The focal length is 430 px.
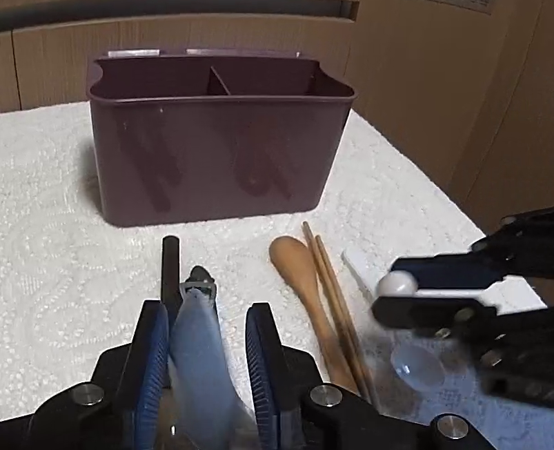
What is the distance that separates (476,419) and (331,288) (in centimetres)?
13.6

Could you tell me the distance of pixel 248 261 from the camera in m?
0.298

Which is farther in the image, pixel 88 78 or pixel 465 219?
pixel 465 219

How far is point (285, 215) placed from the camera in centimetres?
34.2

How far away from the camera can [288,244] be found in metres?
0.307

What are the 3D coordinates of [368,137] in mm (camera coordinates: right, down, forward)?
(106, -98, 472)

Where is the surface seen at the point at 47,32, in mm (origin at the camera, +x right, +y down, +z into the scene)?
(-233, -202, 362)

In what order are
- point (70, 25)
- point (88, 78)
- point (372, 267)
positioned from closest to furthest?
1. point (88, 78)
2. point (372, 267)
3. point (70, 25)

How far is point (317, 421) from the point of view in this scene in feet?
0.252

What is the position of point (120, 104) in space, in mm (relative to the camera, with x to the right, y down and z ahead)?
(-91, -71, 229)

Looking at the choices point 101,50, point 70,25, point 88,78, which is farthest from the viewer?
point 101,50

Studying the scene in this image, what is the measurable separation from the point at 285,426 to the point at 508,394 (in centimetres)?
10.1

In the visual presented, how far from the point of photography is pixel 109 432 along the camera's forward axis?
6.8 centimetres

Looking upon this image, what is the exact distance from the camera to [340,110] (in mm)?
292

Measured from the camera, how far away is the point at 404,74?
64.4 centimetres

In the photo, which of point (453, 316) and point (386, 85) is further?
point (386, 85)

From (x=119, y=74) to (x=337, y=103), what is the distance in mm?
162

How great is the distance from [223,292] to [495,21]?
2.415ft

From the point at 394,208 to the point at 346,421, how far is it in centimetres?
32.3

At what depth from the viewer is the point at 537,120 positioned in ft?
2.316

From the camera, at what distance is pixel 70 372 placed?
8.05 inches

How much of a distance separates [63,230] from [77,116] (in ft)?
0.585

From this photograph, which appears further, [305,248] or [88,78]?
[305,248]
